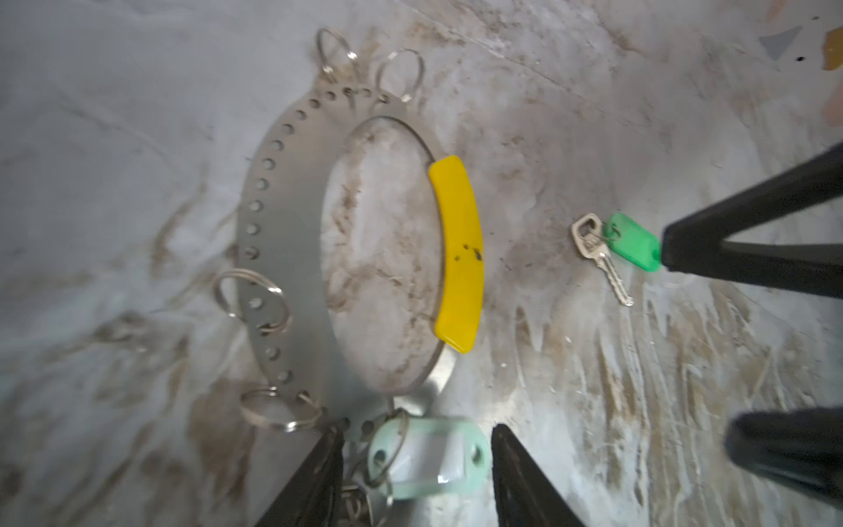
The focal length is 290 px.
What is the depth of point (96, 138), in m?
0.093
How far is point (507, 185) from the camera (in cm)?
15.1
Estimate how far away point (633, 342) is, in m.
0.160
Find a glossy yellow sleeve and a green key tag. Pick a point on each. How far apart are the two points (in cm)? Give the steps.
Glossy yellow sleeve: at (458, 321), depth ~ 12.1 cm
Green key tag: at (630, 240), depth ~ 17.0 cm
Difference in the image plane ~ 11.3 cm
Depth difference = 17.0 - 12.1 = 4.9 cm
Straight-line distance = sqrt(difference in the image plane**2 + depth difference**2) = sqrt(11.3**2 + 4.9**2) = 12.3 cm
